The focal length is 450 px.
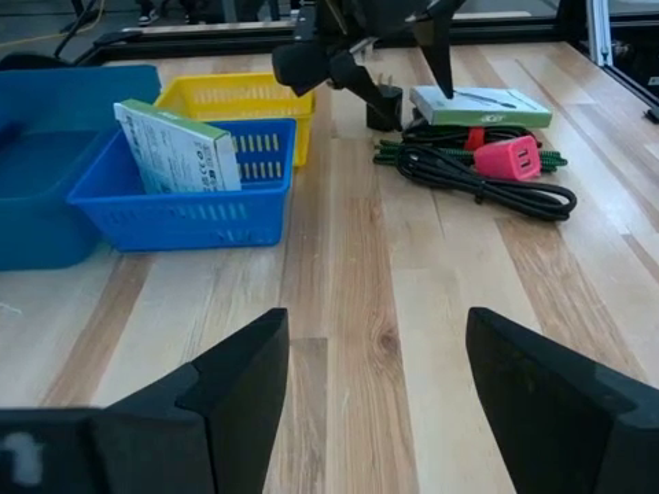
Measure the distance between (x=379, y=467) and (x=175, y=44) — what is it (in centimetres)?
72.4

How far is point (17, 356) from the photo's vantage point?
278 millimetres

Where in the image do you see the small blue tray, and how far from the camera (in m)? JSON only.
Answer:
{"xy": [181, 206], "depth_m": 0.307}

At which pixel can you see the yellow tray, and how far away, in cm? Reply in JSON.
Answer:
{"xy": [236, 99], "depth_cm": 48.2}

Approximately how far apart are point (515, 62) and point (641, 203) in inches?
13.77

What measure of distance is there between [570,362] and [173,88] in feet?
1.552

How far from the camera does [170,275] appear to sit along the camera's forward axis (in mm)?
328

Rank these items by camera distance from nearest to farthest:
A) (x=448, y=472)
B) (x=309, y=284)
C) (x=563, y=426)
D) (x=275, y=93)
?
(x=563, y=426), (x=448, y=472), (x=309, y=284), (x=275, y=93)

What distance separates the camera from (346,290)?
0.307 metres

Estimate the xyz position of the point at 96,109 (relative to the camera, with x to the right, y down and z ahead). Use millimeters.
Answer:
(-258, -153, 500)

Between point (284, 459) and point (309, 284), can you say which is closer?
point (284, 459)

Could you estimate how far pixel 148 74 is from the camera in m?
0.473

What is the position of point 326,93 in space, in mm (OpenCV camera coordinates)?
(-4, -195, 568)

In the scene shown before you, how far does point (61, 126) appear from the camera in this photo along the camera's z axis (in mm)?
513

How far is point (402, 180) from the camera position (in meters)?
0.408

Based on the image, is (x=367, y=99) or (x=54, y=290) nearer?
(x=54, y=290)

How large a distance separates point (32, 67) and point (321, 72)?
0.456 meters

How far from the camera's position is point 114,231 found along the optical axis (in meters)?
0.325

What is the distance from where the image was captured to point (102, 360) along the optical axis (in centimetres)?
27.3
